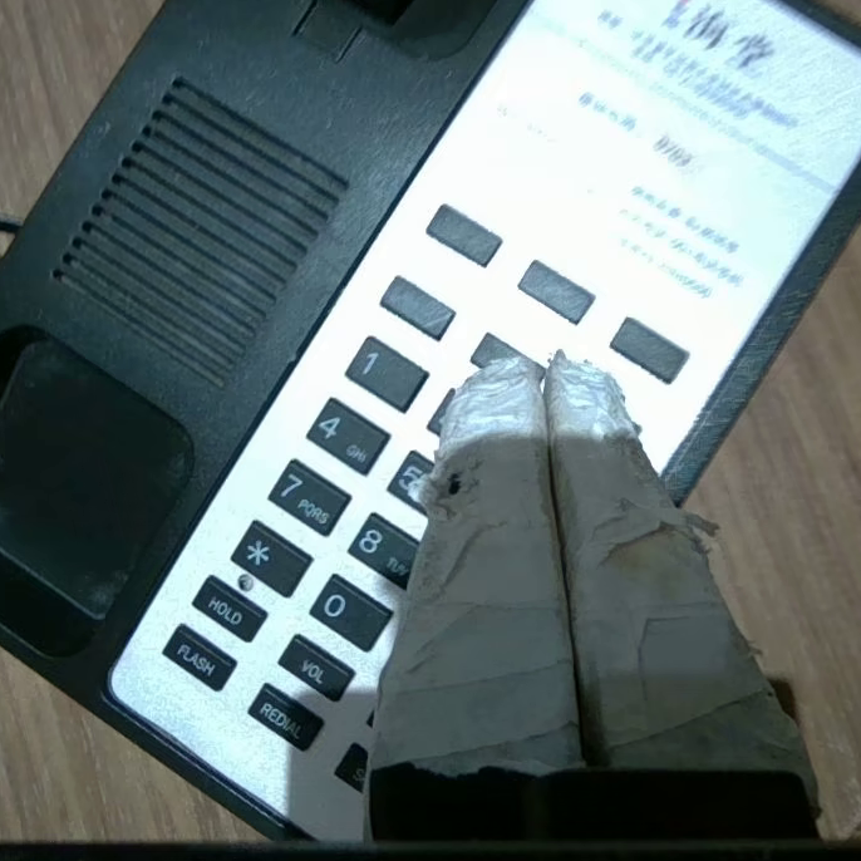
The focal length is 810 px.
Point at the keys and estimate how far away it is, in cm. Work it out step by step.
Pixel: (368, 443)
Opposite edges: (318, 417), (378, 456)
Size in pixels = sqrt((378 - 318)**2 + (456 - 417)**2) = 72 px
Physical size ~ 1.5 cm
Depth = focal length * physical size / size in pixels = 810 * 1.5 / 72 = 16.9 cm
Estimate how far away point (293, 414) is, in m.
0.165
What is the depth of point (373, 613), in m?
0.164
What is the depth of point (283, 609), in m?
0.167
